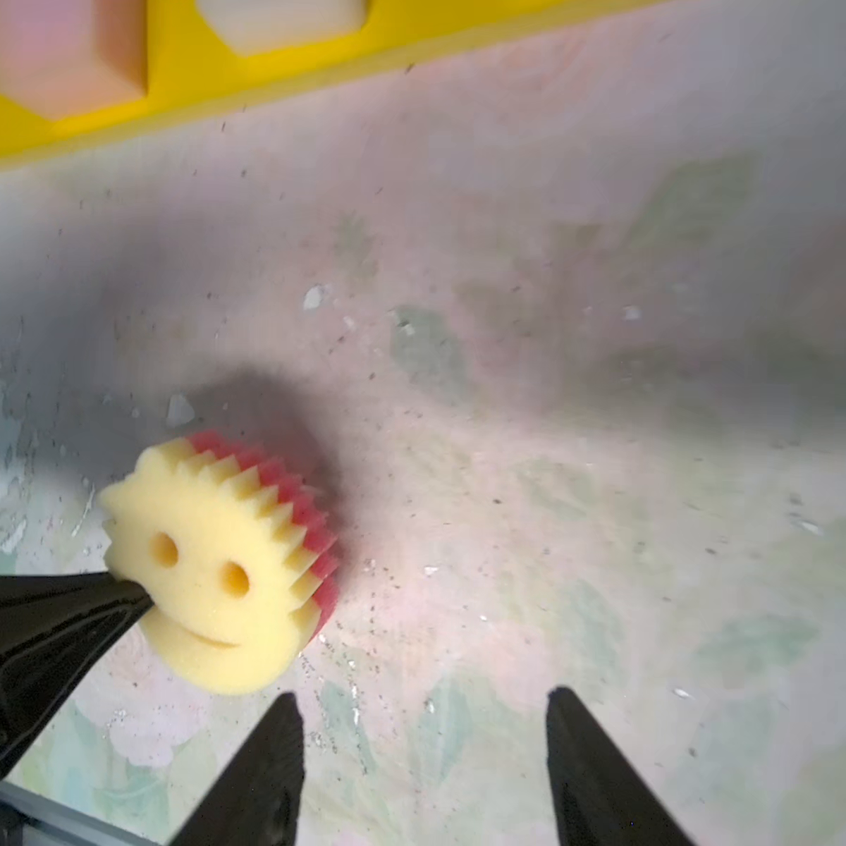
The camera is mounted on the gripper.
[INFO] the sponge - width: 8.0 cm
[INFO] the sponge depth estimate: 19.2 cm
